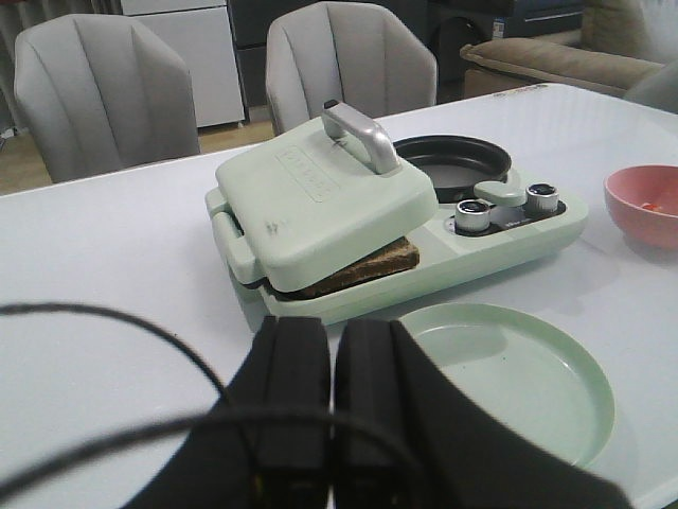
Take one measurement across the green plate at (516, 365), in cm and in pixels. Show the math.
Actual span ≈ 16.7 cm
Opposite edges: (430, 306), (610, 430)
Span in pixels = √((610 − 430)² + (430 − 306)²) = 219 px
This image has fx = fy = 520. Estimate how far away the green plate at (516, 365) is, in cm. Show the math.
Distance from the camera = focal length × actual span ÷ span in pixels = 520 × 16.7 ÷ 219 = 39.7 cm
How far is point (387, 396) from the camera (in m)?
0.09
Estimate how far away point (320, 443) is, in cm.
7.5
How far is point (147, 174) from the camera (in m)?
0.85
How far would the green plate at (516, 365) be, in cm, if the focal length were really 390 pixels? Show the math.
Distance from the camera = focal length × actual span ÷ span in pixels = 390 × 16.7 ÷ 219 = 29.7 cm
